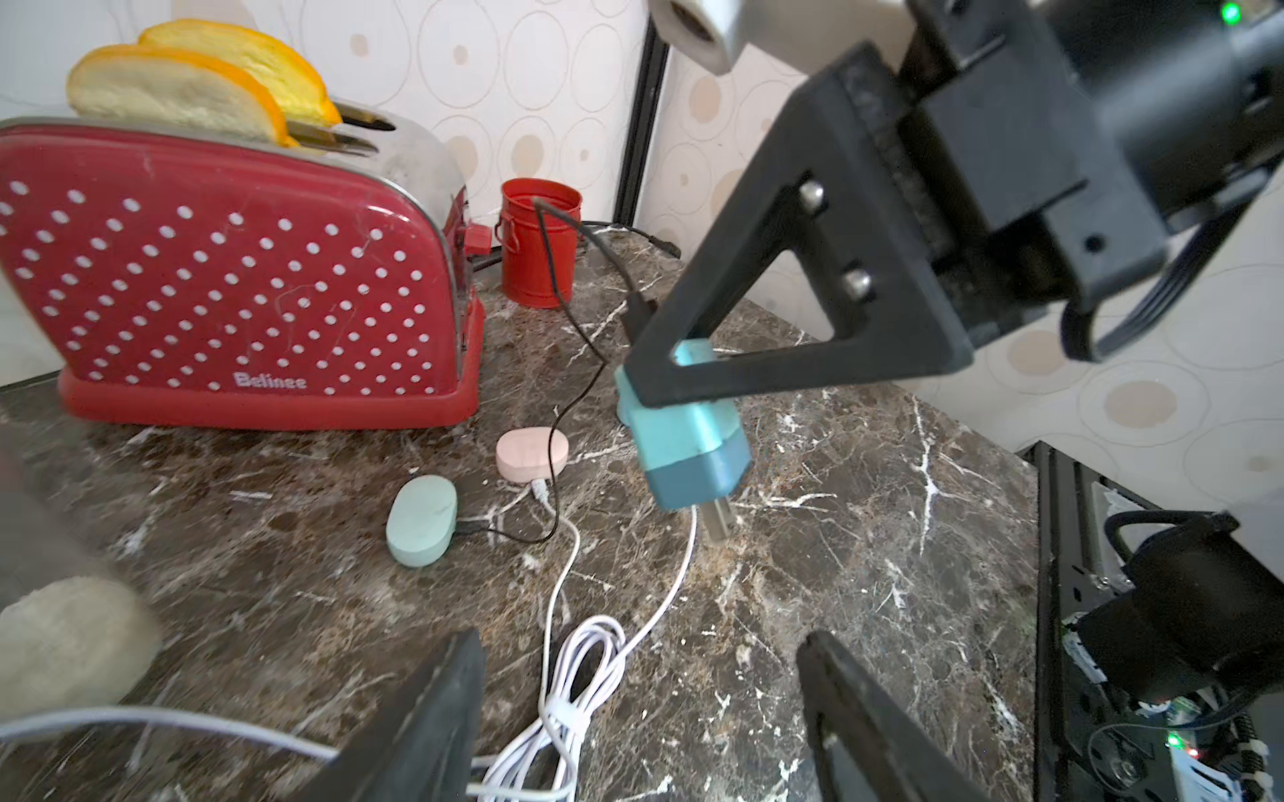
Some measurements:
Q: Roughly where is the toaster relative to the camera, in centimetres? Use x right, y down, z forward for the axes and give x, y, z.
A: (-25.1, -7.1, 27.7)
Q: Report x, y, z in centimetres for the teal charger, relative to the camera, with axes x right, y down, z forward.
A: (1.4, 1.2, 13.2)
